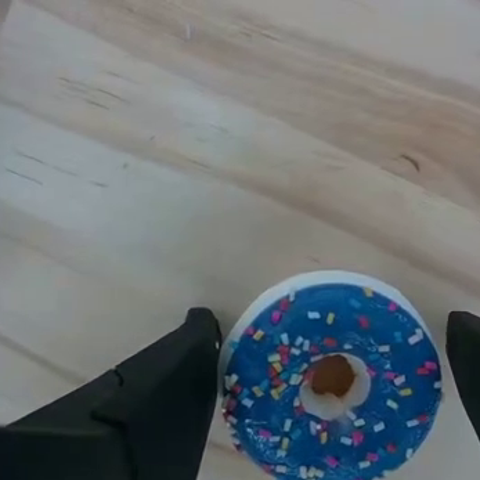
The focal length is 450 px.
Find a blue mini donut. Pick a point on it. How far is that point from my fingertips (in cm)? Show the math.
Where the fingertips would meet: pixel (336, 329), depth ≈ 10.9 cm
Blue mini donut: pixel (325, 457), depth ≈ 8.8 cm
Ahead = object depth - fingertip depth = 8.8 - 10.9 = -2.1 cm
Right of the fingertips ≈ -0.4 cm
Down from the fingertips ≈ 2.1 cm
Total distance = √(ahead² + right² + down²) = √((-2.1)² + (-0.4)² + 2.1²) = 3.0 cm
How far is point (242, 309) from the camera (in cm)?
10.2
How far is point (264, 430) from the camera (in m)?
0.087
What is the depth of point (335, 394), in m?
0.095
